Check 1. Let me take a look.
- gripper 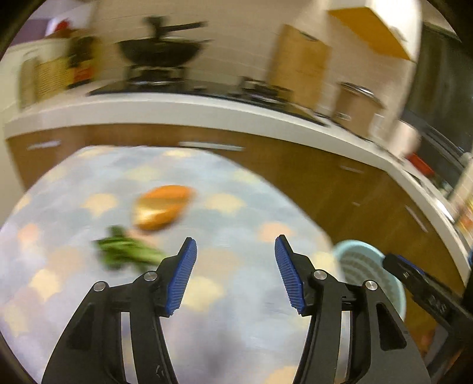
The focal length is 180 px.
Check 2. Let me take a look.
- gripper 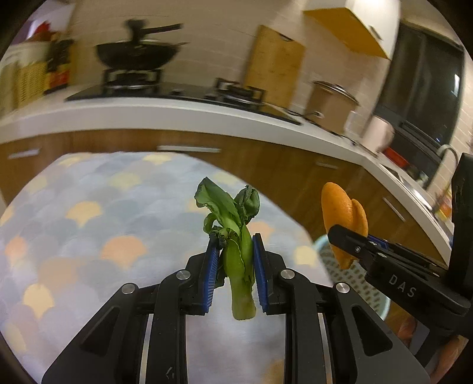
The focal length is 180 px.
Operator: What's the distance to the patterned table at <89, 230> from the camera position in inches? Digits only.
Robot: 6.9
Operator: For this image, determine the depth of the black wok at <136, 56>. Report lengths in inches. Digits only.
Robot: 13.0
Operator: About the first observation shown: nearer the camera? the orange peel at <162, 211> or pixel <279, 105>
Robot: orange peel at <162, 211>
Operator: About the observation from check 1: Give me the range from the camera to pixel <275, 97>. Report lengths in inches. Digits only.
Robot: 23.5
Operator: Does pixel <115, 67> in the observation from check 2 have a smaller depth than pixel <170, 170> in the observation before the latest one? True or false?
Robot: False.
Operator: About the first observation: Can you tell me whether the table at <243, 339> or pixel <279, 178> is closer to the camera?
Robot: table at <243, 339>
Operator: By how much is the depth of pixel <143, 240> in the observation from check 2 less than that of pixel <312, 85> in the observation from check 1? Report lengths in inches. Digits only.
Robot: 23.5
